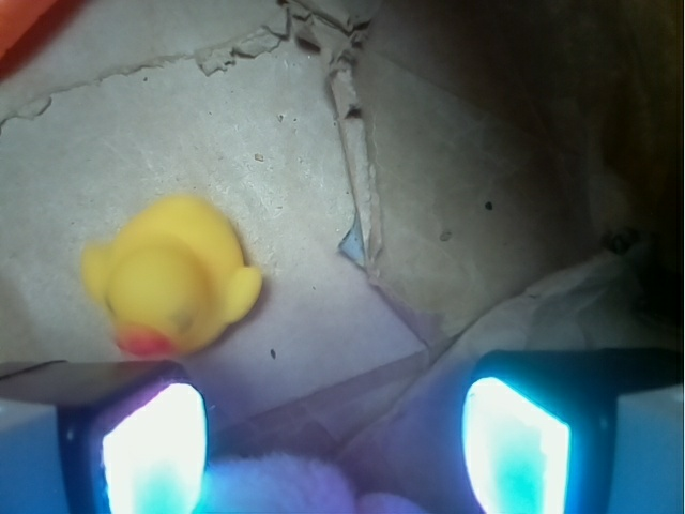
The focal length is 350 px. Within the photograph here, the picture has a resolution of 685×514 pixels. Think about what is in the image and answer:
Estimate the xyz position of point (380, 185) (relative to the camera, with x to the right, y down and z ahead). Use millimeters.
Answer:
(14, -20, 91)

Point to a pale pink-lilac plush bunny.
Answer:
(284, 487)

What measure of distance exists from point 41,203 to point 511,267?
0.12 m

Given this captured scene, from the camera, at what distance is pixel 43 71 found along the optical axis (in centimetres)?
7.9

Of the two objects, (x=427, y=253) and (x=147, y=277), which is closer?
(x=147, y=277)

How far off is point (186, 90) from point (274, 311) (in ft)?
0.19

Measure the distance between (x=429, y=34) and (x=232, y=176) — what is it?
2.58 inches

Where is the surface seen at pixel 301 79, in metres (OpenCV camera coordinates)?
(-0.006, -0.047, 0.089)

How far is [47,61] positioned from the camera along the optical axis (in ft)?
0.26

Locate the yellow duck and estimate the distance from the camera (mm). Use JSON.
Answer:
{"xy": [172, 276], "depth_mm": 71}

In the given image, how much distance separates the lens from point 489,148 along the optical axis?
0.09 meters

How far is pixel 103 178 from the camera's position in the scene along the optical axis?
0.08 m

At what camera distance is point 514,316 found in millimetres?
91

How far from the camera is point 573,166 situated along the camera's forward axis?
0.307 ft

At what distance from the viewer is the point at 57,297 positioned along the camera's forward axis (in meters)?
0.08

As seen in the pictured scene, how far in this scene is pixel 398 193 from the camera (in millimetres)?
92

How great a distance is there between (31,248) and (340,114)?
0.269ft
